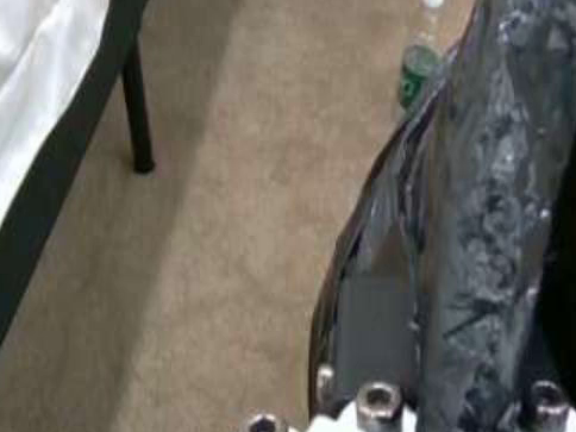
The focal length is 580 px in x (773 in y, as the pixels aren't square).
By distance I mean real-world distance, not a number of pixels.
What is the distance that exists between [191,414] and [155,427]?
36mm

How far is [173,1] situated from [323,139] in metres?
0.339

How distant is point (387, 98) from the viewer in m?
0.937

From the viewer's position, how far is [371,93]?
94.1 cm

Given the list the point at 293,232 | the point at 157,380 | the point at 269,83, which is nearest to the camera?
the point at 157,380

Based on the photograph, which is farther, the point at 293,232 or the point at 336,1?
the point at 336,1

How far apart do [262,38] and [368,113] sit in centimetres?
21.0

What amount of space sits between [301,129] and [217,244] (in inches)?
8.27

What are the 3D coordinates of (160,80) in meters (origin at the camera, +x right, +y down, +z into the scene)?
(-0.185, -0.150, 0.914)

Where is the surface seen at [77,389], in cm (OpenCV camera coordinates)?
(-21.5, 13.6, 63.4)

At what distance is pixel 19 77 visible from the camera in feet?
0.973

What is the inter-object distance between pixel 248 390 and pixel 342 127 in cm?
36.8

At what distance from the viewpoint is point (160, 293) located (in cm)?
70.5

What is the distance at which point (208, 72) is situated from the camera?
93.5cm

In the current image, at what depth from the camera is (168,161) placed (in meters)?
0.822

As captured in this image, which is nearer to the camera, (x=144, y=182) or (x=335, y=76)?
(x=144, y=182)

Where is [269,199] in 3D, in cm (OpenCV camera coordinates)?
(-2.1, -1.7, 79.9)

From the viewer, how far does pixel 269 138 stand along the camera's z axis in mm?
864

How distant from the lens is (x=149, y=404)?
62.9 centimetres

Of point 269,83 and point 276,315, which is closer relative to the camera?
point 276,315

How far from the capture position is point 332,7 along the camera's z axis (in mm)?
1065

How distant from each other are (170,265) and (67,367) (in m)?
0.143

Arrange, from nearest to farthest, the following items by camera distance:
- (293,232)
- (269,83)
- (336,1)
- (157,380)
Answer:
(157,380) → (293,232) → (269,83) → (336,1)
